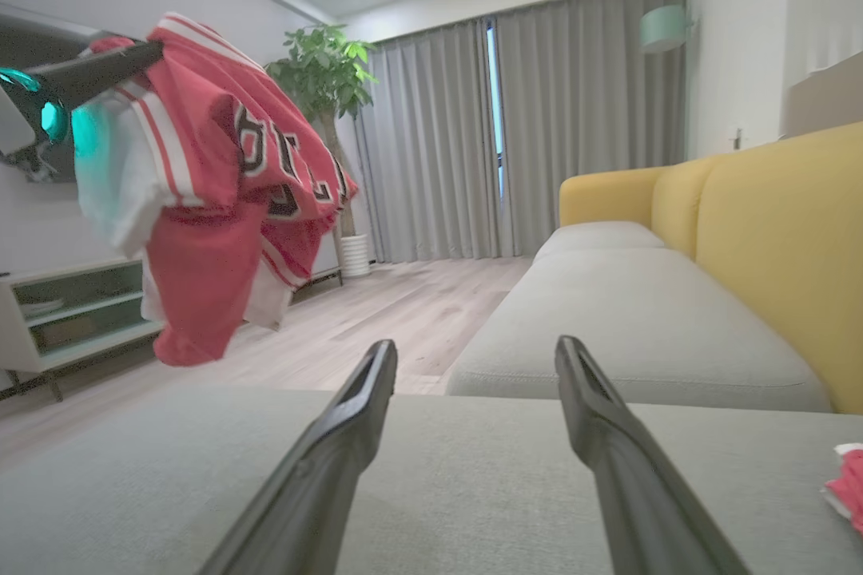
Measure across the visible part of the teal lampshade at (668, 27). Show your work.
Physical span ≈ 30.2 cm
Edge pixels: (640, 32), (687, 25)
Span in pixels = √((687 − 640)² + (32 − 25)²) = 48 px
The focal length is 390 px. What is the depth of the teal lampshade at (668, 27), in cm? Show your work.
Distance = focal length × physical span / span in pixels = 390 × 30.2 / 48 = 245.4 cm
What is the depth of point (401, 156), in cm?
394.3
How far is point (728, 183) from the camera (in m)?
1.11
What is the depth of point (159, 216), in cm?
23.3
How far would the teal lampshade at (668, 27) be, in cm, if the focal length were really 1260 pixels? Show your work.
Distance = focal length × physical span / span in pixels = 1260 × 30.2 / 48 = 792.8 cm
